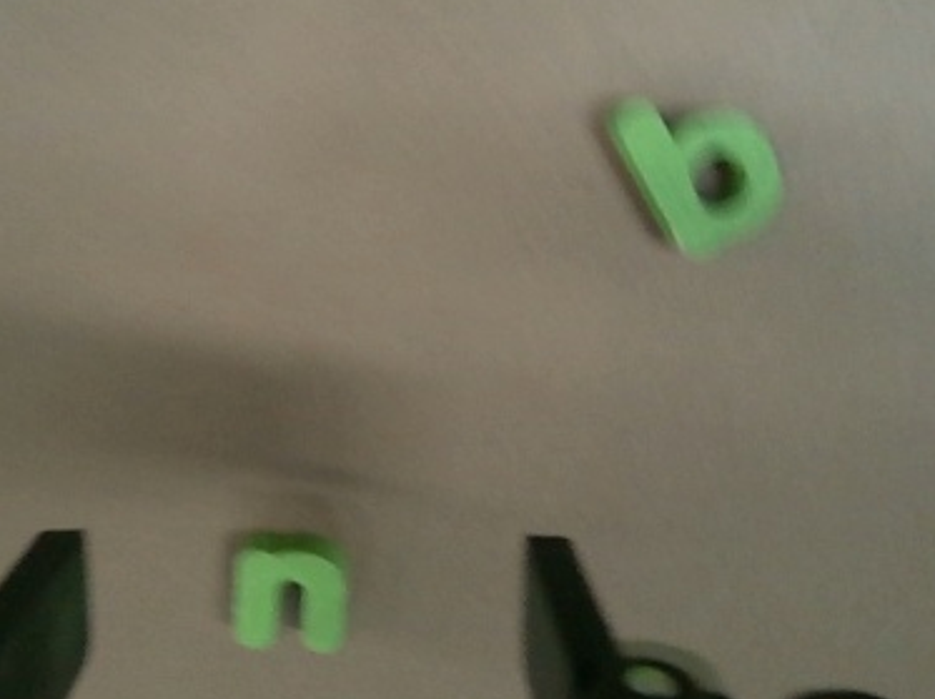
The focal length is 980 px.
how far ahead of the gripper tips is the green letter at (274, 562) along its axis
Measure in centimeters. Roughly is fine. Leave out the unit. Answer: 4
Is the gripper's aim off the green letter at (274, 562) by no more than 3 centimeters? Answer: yes
